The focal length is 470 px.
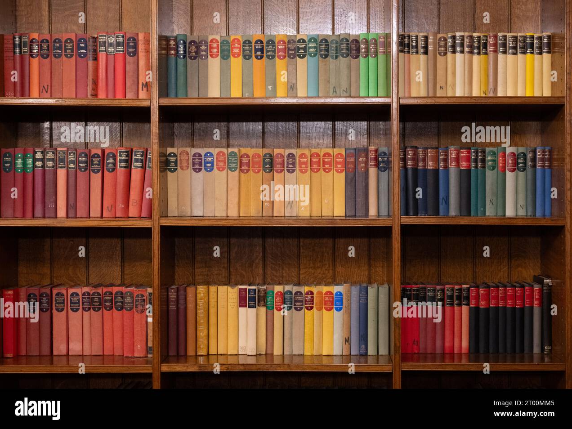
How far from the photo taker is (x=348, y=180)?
1.80 m

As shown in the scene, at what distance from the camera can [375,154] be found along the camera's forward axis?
5.87ft

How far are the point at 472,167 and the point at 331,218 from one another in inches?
22.6

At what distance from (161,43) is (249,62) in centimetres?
33

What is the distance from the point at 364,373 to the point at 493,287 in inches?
24.9

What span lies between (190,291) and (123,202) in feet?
1.39

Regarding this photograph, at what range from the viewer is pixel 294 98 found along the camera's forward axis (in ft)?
5.57

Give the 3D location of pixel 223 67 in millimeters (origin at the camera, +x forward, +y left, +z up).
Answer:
(1792, 238, 560)

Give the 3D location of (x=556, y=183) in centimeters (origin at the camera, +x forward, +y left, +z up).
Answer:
(174, -100, 12)

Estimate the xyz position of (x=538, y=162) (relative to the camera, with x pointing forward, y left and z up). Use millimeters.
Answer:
(1771, -952, 195)

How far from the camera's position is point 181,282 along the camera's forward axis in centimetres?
200

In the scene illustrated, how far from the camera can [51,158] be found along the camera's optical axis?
1799 millimetres

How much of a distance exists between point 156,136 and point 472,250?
1.35 meters

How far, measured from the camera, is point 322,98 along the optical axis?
1.70m

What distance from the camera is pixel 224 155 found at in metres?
1.80

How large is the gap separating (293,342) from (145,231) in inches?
30.9

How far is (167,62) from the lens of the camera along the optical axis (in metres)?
1.79

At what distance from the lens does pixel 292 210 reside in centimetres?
180
